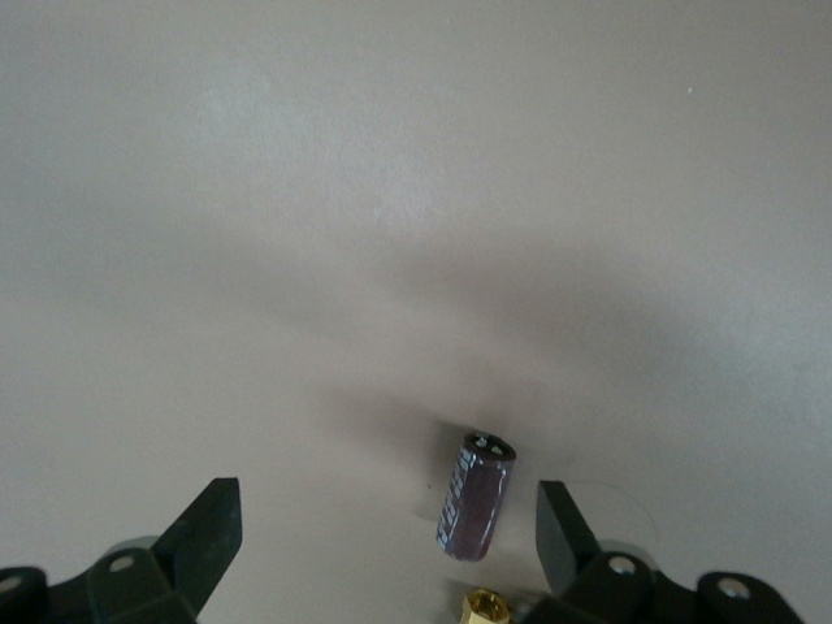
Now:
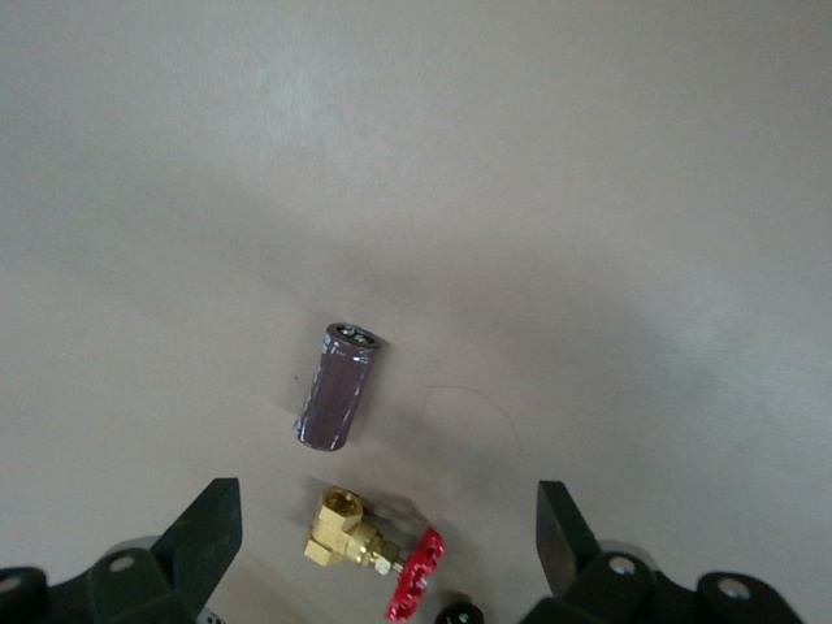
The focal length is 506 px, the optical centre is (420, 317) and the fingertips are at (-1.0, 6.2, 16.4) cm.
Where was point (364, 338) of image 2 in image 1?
[499, 449]
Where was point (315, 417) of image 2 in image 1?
[457, 528]
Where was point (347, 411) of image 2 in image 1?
[489, 520]
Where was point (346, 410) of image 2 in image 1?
[488, 518]
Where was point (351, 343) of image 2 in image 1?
[488, 457]
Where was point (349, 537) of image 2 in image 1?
out of view
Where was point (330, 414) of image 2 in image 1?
[473, 524]
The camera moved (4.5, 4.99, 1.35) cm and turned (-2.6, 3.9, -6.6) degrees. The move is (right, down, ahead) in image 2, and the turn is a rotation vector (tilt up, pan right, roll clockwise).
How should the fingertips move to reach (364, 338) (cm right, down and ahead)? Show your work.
In image 1: (499, 449)
Lens distortion: small
With the camera's turn undone = (499, 449) rotated by (2.6, -3.9, 6.6) degrees = (449, 430)
Shift in y = 430 - 338 = 92 px
Pixels from centre = 430 - 317 = 113 px
Depth = (focal length × move down - pixels from centre × move ahead) / shift = (506 × 4.99 - 113 × 1.35) / 92 = (2524.94 - 152.55) / 92 = 2372.39 / 92 = 25.8 cm
Right of the camera = (x - centre x) × depth / focal length = (364 - 420) × 25.8 / 506 = -2.9 cm
Down from the camera = (y - centre y) × depth / focal length = (338 - 317) × 25.8 / 506 = 1.1 cm
From the fingertips = (right, down, depth) - fingertips = (-2.9, 1.1, 25.8) - (-1.0, 6.2, 16.4) = (-1.9, -5.1, 9.4) cm
Between the fingers? no
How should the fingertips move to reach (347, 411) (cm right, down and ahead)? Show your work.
In image 1: (489, 520)
Lens distortion: small
With the camera's turn undone = (489, 520) rotated by (2.6, -3.9, 6.6) degrees = (431, 497)
Shift in y = 497 - 411 = 86 px
Pixels from centre = 497 - 317 = 180 px
Depth = (focal length × move down - pixels from centre × move ahead) / shift = (506 × 4.99 - 180 × 1.35) / 86 = (2524.94 - 243) / 86 = 2281.94 / 86 = 26.5 cm
Right of the camera = (x - centre x) × depth / focal length = (347 - 420) × 26.5 / 506 = -3.8 cm
Down from the camera = (y - centre y) × depth / focal length = (411 - 317) × 26.5 / 506 = 4.9 cm
From the fingertips = (right, down, depth) - fingertips = (-3.8, 4.9, 26.5) - (-1.0, 6.2, 16.4) = (-2.8, -1.3, 10.1) cm
Between the fingers? no
